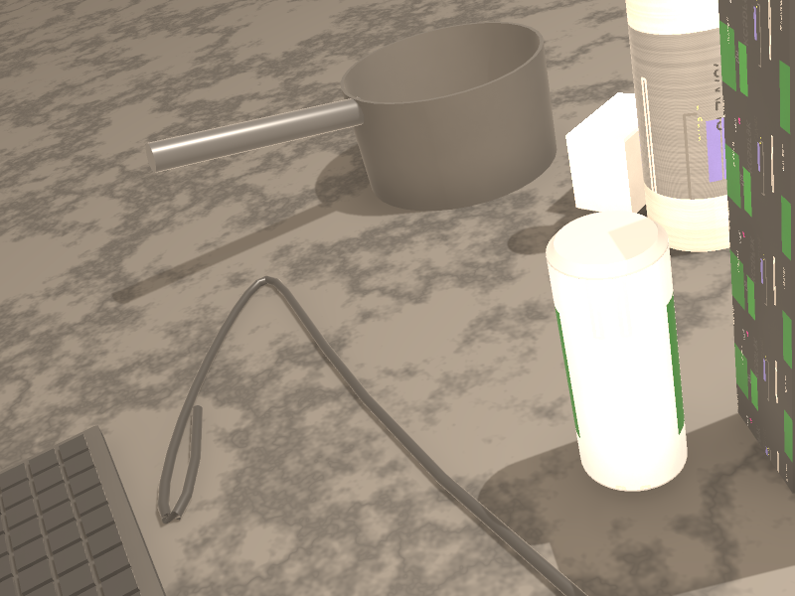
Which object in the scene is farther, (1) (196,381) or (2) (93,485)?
(1) (196,381)

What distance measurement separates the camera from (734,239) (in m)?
0.427

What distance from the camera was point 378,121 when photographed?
0.730 m

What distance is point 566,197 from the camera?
0.725m

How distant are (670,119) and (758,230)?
201 mm

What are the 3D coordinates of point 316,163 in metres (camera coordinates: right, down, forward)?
(-0.077, -0.129, 0.893)

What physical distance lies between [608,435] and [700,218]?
0.225m

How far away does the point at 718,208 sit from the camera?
601mm

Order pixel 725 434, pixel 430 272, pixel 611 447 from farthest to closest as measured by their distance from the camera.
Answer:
pixel 430 272 → pixel 725 434 → pixel 611 447

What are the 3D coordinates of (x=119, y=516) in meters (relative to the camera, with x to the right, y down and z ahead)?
(-0.153, 0.120, 0.515)

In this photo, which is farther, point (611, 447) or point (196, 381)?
point (196, 381)

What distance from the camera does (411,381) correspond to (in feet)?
1.893

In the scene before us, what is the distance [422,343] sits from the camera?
1.996 feet

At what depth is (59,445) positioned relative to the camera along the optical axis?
0.583 metres

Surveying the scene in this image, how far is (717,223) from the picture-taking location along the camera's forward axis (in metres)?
0.607

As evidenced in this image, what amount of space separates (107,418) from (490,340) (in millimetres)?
258

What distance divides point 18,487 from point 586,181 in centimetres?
43.3

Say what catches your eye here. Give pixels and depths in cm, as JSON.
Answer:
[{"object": "can", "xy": [620, 347], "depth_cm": 40.9}, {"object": "pot", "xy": [425, 135], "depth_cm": 71.8}]
